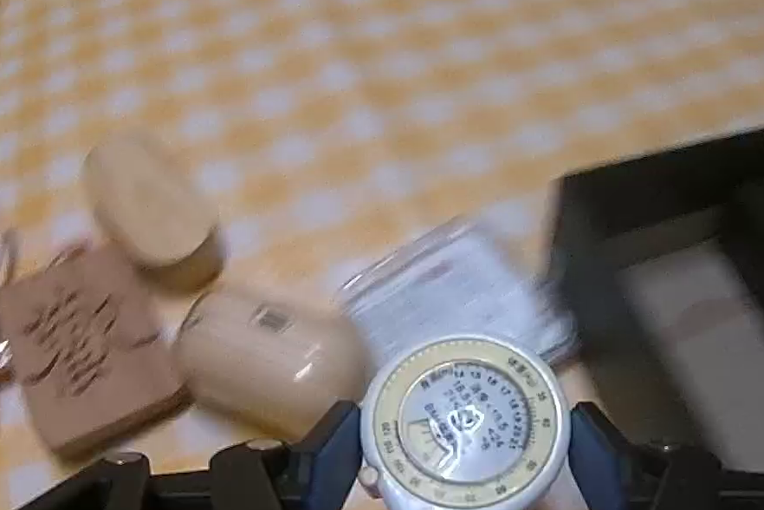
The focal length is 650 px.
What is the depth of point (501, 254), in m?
0.270
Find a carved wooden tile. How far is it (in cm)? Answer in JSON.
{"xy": [87, 345], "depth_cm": 22.0}
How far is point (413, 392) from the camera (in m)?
0.135
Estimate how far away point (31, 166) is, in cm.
28.8
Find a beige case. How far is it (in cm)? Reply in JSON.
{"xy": [268, 362], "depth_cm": 21.0}
